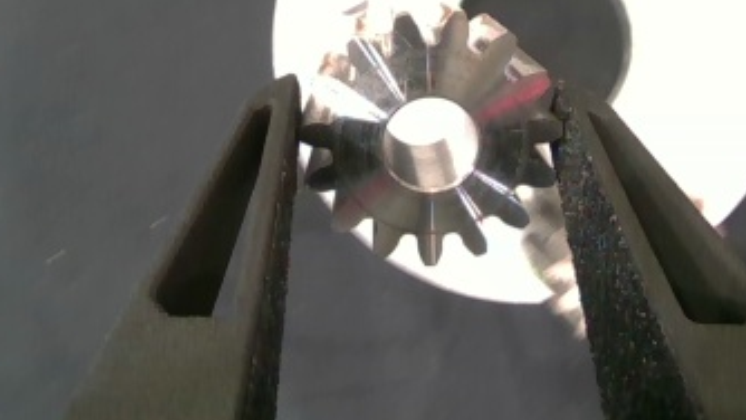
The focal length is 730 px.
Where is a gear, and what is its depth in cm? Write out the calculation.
Location: (432, 121)
Opposite edges: (425, 37), (438, 258)
Apparent span = sqrt((438 - 425)^2 + (258 - 37)^2) = 221 px
Physical span ≈ 3.6 cm
Distance = focal length * physical span / apparent span = 730 * 3.6 / 221 = 11.9 cm
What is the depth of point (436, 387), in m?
0.204
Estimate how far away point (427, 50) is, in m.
0.108
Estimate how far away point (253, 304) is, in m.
0.077
